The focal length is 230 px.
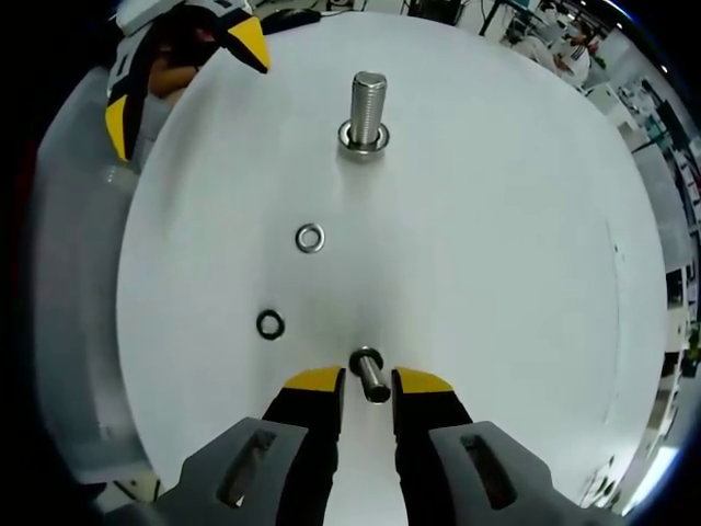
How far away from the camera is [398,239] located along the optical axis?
0.486 ft

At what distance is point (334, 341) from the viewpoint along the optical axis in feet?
0.443

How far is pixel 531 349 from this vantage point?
13.9 cm

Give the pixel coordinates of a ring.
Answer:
[363,148]

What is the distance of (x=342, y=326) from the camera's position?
0.449 feet

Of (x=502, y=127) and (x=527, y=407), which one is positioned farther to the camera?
(x=502, y=127)

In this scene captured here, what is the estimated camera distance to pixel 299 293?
13.9cm

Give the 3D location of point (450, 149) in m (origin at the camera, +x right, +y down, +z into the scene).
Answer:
(0.077, -0.099, 0.165)

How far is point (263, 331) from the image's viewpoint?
0.438ft

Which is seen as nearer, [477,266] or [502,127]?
[477,266]

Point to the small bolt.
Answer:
(369,375)

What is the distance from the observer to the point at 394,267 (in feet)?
0.475

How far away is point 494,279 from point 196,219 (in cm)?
22.6

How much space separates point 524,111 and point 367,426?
1.242 feet

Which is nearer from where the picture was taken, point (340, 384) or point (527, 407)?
point (340, 384)

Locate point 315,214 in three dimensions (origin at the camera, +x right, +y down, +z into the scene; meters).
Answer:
(-0.028, -0.036, 0.148)

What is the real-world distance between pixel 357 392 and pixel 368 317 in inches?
1.92

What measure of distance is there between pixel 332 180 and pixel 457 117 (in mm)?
142

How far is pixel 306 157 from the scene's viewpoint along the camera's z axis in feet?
0.512
